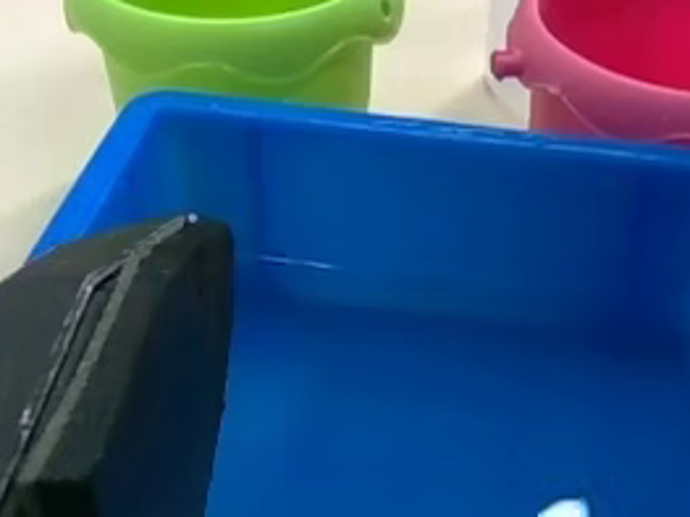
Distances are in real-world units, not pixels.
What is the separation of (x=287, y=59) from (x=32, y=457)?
26.4cm

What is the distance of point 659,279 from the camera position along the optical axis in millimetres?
307

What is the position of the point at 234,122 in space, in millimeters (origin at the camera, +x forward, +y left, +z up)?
(313, 32, 40)

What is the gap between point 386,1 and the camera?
334 mm

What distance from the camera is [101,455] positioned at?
0.200 ft

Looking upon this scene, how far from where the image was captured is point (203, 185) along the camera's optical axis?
326 millimetres

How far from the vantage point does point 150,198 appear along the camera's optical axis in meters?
0.31

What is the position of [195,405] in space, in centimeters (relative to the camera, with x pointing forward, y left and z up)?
(8.2, 1.2, -1.2)

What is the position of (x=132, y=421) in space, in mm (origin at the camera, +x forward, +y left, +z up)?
(67, 13, -10)

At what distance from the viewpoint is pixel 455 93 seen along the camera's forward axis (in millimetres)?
447

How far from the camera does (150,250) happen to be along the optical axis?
0.260 feet

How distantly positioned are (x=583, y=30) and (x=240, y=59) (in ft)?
0.41

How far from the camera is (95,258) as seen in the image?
0.256 feet

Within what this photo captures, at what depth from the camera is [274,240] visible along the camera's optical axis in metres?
0.34
